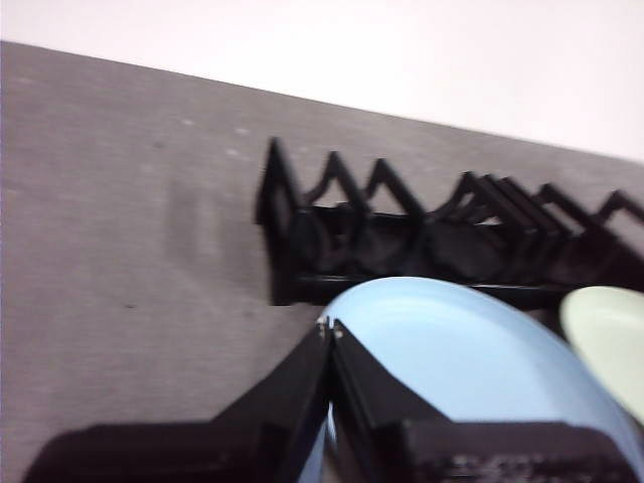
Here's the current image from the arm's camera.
Who's farther from the camera here, the point at (x=414, y=267) or the point at (x=266, y=332)?
Options: the point at (x=266, y=332) | the point at (x=414, y=267)
the point at (x=414, y=267)

Could you estimate how much farther the point at (x=512, y=71) is from the camera than the point at (x=534, y=403)?
Options: 245 millimeters | 2347 millimeters | 1106 millimeters | 521 millimeters
521 millimeters

Find the distance between the blue plate located at (x=473, y=352) and the camera.
Options: 479 millimeters | 336 millimeters
336 millimeters

Please report the distance between the lens and the point at (x=33, y=413).
Options: 217 millimeters | 99 millimeters
217 millimeters

Now find how far the point at (x=266, y=332) is from the blue plate located at (x=473, y=352).
Options: 234 millimeters | 153 millimeters
153 millimeters

What distance is the point at (x=313, y=338) from the camera at?
Options: 115 millimeters | 78 millimeters
115 millimeters

